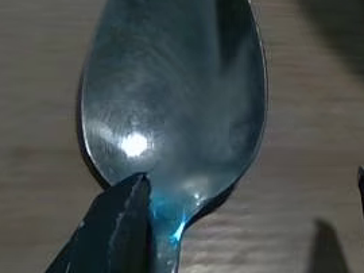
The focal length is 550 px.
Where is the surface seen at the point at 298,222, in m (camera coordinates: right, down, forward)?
(0.023, 0.017, 0.107)

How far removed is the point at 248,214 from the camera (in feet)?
0.36

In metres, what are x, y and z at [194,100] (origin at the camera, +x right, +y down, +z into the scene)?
(0.003, -0.007, 0.108)

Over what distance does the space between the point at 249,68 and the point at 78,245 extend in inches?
2.16

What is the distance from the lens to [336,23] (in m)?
0.13

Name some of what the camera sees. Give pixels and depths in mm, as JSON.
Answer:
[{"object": "metal spoon", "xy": [172, 88], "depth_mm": 108}]

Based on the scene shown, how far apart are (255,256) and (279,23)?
0.06 metres

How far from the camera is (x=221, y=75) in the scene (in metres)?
0.11

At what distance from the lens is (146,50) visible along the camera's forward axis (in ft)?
0.36

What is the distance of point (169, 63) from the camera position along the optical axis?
10.9 cm

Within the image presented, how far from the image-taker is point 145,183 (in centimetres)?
8.7

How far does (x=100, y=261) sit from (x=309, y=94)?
6.1cm

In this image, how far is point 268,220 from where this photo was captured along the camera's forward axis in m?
0.11

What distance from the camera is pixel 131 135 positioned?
4.36 inches
